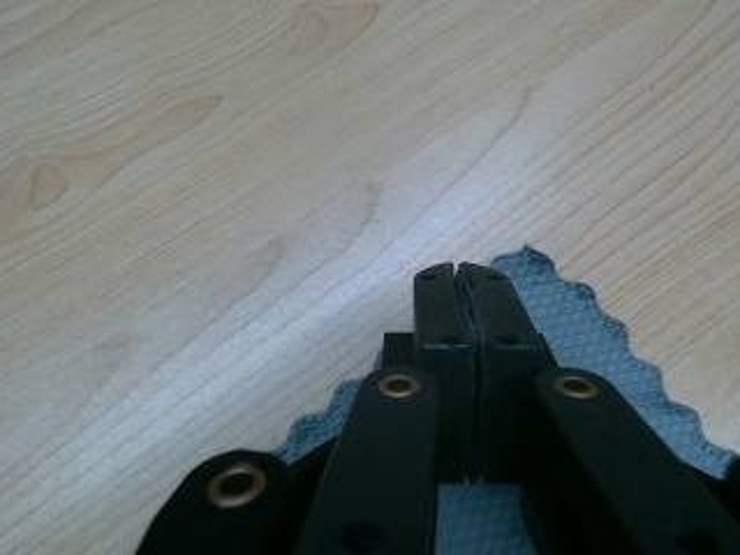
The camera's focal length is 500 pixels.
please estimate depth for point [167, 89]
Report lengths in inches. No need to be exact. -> It's roughly 7 in from the lens.
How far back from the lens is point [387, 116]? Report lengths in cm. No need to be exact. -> 16 cm or so.
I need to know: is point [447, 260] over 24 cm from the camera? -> No.
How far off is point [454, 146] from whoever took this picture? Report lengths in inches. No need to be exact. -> Depth: 6 in.
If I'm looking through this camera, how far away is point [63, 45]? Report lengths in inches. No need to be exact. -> Around 7 in.
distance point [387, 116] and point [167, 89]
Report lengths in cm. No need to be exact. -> That's roughly 7 cm.
